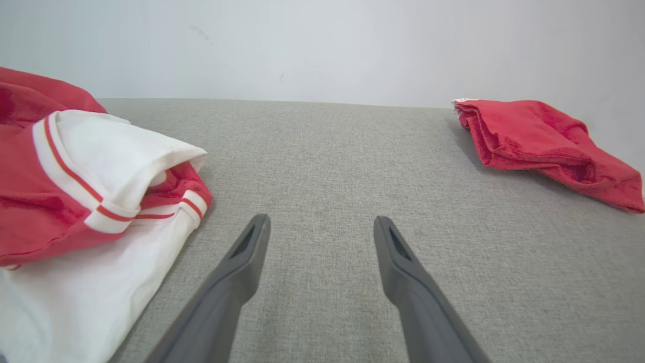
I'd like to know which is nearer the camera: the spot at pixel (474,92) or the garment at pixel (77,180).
the garment at pixel (77,180)
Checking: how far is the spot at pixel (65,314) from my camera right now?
141 millimetres
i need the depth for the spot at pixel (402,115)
366 millimetres
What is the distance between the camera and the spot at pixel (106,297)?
148 millimetres
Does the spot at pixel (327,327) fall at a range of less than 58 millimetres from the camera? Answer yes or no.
no
